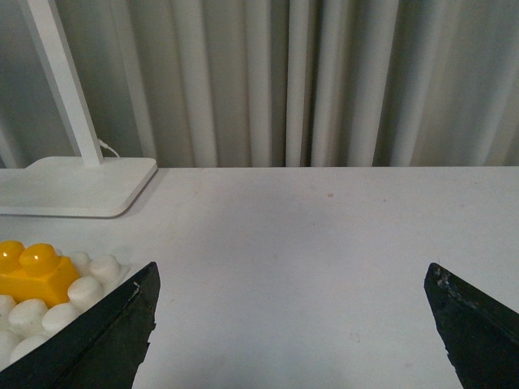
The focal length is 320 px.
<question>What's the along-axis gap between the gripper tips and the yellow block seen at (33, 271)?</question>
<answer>0.120 m</answer>
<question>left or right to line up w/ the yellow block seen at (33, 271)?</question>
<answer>left</answer>
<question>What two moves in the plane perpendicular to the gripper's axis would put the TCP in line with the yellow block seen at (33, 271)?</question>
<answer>left by 0.194 m / down by 0.114 m</answer>
